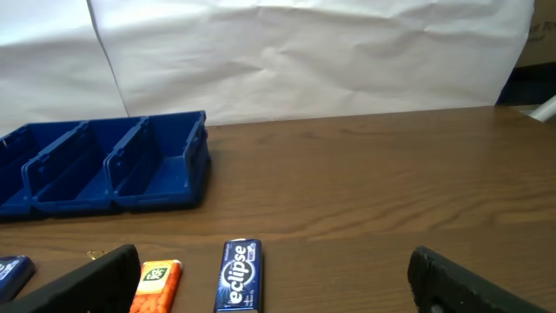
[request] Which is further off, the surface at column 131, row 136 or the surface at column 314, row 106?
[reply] surface at column 314, row 106
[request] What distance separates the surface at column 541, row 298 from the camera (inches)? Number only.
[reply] 9.9
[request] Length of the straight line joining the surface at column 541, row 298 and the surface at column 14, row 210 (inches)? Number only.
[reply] 22.6
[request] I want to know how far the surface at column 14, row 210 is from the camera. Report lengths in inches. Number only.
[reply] 13.9
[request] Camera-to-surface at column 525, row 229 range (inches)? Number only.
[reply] 12.5
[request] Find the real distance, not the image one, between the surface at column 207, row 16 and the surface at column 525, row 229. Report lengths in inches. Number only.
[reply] 21.6
